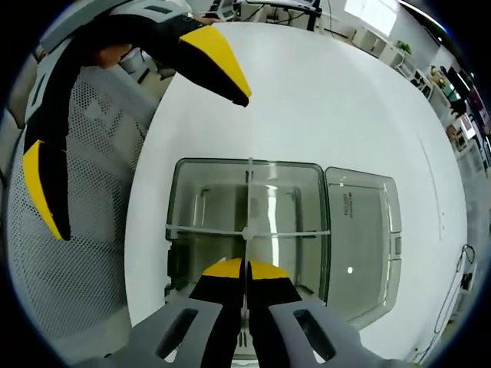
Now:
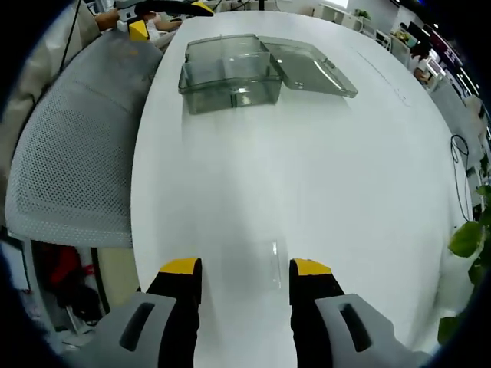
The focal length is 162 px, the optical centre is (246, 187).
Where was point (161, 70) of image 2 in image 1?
[143, 169]
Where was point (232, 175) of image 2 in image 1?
out of view
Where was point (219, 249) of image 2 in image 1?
out of view
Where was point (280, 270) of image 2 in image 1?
out of view
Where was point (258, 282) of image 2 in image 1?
out of view
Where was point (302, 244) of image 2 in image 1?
out of view
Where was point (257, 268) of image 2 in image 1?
out of view
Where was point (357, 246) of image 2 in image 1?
out of view
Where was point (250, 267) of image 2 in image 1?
out of view
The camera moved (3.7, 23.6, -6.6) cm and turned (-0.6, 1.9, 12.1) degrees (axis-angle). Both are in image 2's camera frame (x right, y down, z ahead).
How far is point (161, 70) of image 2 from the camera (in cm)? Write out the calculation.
Same point in image 1: (143, 169)
Lens distortion: too large to triangulate
Estimated depth ≈ 22.8 cm
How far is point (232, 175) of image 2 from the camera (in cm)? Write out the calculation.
Same point in image 1: out of view, so can't triangulate
Estimated depth ≈ 15.6 cm
